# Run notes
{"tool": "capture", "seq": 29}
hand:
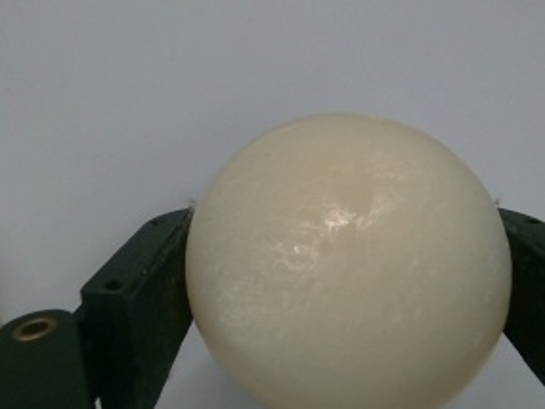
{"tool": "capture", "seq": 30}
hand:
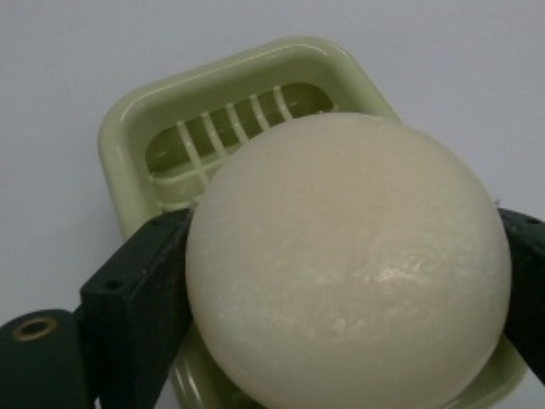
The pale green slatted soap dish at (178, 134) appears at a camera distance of 0.142 m.
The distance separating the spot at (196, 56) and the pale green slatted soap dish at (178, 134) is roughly 0.058 m.
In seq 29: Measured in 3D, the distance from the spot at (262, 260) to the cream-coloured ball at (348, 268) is 0.015 m.
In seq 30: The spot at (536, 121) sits 0.159 m from the camera.
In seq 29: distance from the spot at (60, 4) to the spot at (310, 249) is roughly 0.253 m
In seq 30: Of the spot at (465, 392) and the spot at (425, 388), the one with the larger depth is the spot at (465, 392).
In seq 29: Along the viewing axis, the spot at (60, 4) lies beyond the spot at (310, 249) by 0.179 m.
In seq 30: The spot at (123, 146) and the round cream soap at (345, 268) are 0.085 m apart.
